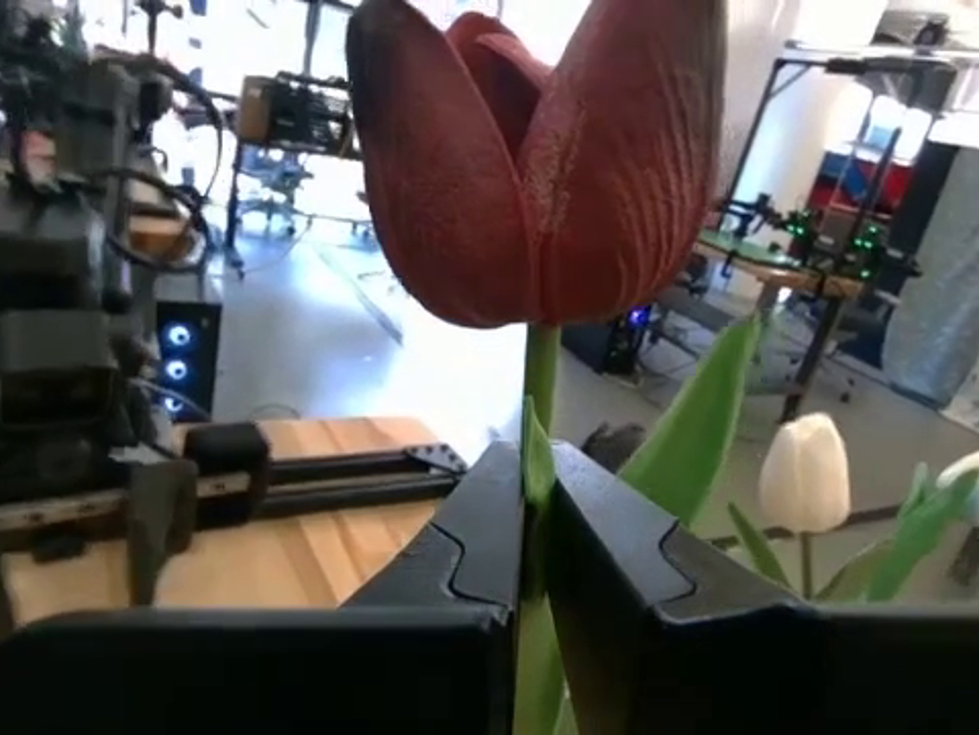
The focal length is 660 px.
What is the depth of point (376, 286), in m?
4.30
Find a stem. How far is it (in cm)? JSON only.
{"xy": [549, 350], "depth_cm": 9.8}
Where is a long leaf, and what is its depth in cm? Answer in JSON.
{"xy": [753, 540], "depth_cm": 30.8}
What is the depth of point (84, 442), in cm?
30.5
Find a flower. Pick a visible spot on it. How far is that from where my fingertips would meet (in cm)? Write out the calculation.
Where the fingertips would meet: at (543, 473), depth ≈ 10.9 cm
Flower: at (539, 166), depth ≈ 8.7 cm
Forward = object depth - fingertip depth = 8.7 - 10.9 = -2.2 cm
Right of the fingertips ≈ -0.3 cm
Down from the fingertips ≈ -4.4 cm
Straight-line distance = sqrt(forward^2 + right^2 + down^2) = sqrt((-2.2)^2 + (-0.3)^2 + (-4.4)^2) = 4.9 cm
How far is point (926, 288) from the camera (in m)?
4.45
